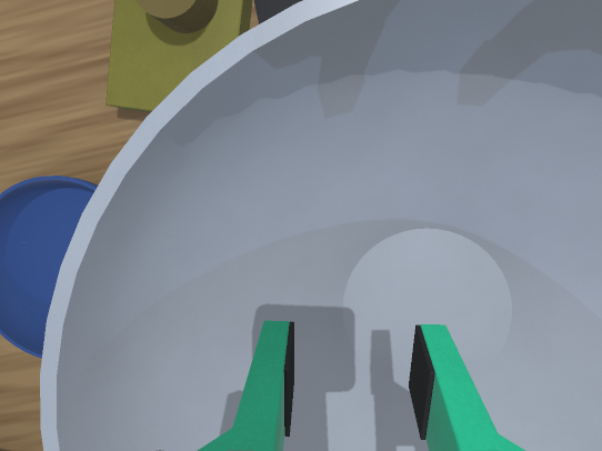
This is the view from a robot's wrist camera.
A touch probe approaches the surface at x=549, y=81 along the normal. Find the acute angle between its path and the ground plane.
26°
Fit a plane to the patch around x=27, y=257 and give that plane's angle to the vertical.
90°
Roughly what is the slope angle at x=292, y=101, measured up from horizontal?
64°
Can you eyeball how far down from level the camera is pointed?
79°
